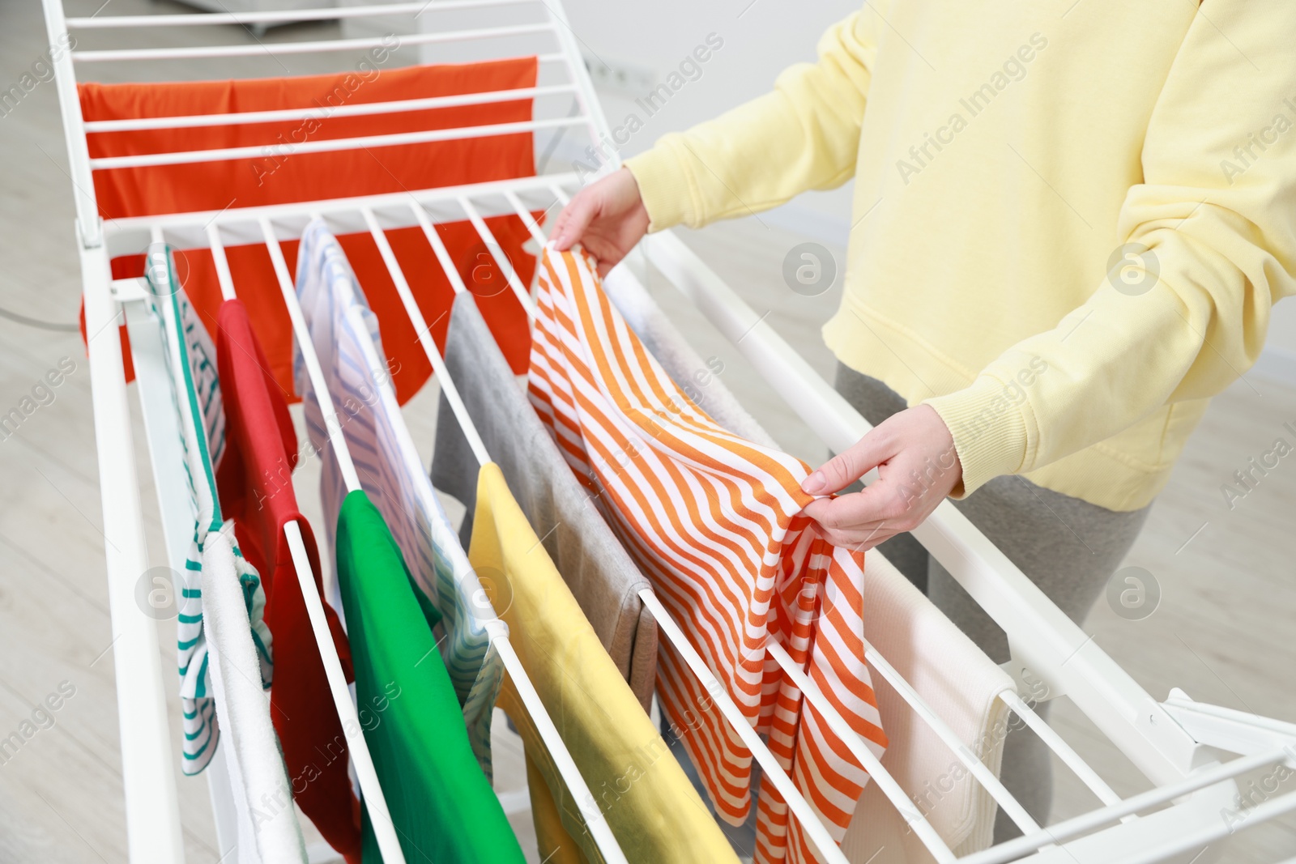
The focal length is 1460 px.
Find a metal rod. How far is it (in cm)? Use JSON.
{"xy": [323, 144], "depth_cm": 154.0}
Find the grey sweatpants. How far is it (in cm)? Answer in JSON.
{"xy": [1038, 551], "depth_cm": 140.8}
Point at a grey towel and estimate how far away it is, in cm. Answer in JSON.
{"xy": [541, 496], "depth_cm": 124.9}
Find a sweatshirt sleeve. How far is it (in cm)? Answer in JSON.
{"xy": [766, 140], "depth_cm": 146.7}
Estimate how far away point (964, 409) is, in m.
1.083
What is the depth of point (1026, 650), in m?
1.127
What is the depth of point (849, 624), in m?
1.087
